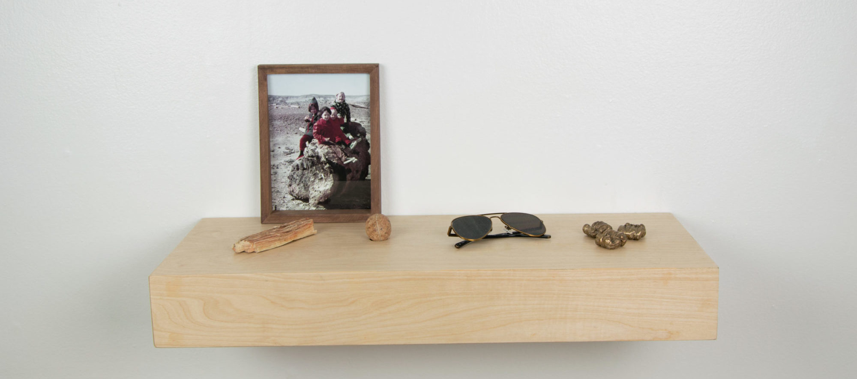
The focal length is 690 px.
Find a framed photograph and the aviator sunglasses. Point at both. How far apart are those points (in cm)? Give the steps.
Framed photograph: at (319, 142), depth ≈ 90.8 cm
Aviator sunglasses: at (485, 227), depth ≈ 84.5 cm
Difference in the image plane ≈ 24.1 cm
Depth difference = 90.8 − 84.5 = 6.3 cm
Distance = √(difference in the image plane² + depth difference²) = √(24.1² + 6.3²) = 24.9 cm
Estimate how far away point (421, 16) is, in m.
0.886
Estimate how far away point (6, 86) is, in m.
0.895
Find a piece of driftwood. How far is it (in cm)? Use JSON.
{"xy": [275, 237], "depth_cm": 82.5}
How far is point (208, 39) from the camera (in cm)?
88.7
